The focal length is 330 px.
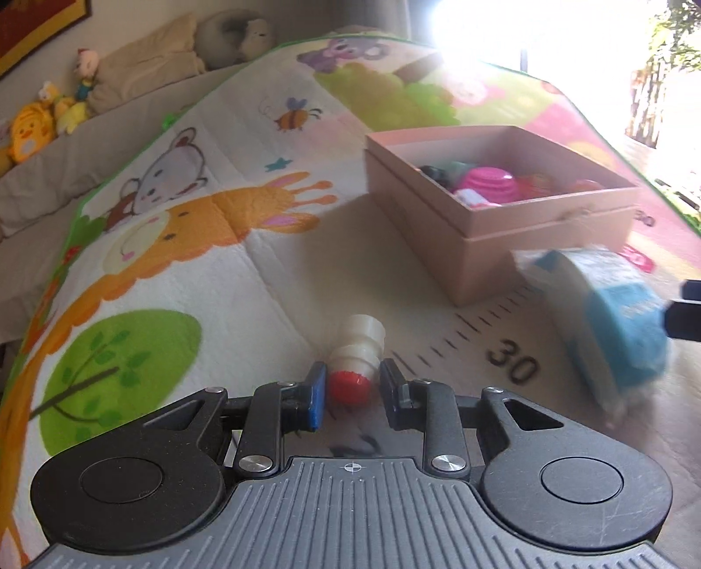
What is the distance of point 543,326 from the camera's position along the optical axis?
18.5 cm

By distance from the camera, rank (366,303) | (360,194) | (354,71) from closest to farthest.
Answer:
1. (366,303)
2. (360,194)
3. (354,71)

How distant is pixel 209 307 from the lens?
0.23 m

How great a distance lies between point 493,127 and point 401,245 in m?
0.21

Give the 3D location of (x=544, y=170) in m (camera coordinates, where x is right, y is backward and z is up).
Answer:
(0.218, -0.305, 0.133)

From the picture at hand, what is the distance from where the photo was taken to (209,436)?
0.233 feet

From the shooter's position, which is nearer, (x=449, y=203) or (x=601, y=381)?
(x=601, y=381)

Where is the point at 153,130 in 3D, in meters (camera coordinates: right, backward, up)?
(-0.708, -0.915, 0.564)

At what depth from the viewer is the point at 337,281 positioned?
0.785ft

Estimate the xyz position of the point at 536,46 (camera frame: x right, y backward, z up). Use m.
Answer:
(1.576, -1.851, 2.050)

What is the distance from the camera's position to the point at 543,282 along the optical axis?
0.18 metres

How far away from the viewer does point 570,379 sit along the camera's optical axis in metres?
0.15

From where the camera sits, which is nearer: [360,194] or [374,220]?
[374,220]

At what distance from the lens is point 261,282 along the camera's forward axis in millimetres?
248

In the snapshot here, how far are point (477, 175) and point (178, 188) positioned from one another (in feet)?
1.63

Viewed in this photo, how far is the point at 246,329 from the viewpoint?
209 mm

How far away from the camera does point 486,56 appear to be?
96.65 inches

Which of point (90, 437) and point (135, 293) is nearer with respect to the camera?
point (90, 437)

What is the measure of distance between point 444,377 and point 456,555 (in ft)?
0.45

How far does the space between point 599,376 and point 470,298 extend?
3.87 inches

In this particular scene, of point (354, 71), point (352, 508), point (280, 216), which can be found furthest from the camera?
point (354, 71)

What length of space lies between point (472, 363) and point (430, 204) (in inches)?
4.16

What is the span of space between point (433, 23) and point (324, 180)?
35.33 inches
